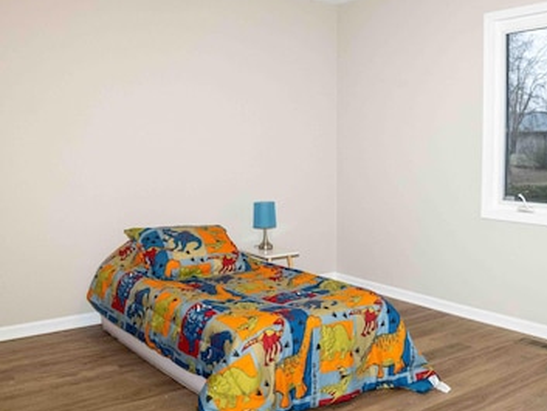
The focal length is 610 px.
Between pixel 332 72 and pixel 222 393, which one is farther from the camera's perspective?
pixel 332 72

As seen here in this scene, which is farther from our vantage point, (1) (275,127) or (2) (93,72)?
(1) (275,127)

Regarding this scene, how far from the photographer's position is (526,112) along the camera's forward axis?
429 cm

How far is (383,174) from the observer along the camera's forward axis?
212 inches

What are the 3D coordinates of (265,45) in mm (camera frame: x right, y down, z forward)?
(-65, -1413, 5297)

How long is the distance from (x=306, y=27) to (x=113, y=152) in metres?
2.14

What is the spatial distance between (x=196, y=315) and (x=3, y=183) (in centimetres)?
188

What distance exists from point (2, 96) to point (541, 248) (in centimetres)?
384

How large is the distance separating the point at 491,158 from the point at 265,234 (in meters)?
1.96

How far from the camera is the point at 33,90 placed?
428 cm

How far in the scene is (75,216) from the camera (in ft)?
14.9

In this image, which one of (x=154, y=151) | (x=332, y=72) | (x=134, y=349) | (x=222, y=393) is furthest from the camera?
(x=332, y=72)

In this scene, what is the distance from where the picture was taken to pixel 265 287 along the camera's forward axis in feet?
12.4

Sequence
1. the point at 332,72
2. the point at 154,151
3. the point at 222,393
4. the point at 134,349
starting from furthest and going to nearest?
the point at 332,72 → the point at 154,151 → the point at 134,349 → the point at 222,393

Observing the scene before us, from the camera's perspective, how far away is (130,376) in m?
3.66

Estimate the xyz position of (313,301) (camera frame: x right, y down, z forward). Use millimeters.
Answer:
(228, 528, 3384)

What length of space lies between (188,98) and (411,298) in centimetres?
251

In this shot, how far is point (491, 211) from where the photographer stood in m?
4.48

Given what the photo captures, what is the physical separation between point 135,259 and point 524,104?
2992 mm

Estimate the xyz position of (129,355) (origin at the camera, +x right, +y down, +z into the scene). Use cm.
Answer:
(-90, 94, 399)

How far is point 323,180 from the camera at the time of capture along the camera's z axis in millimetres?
5793

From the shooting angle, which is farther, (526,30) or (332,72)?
(332,72)

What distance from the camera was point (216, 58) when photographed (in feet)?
16.5
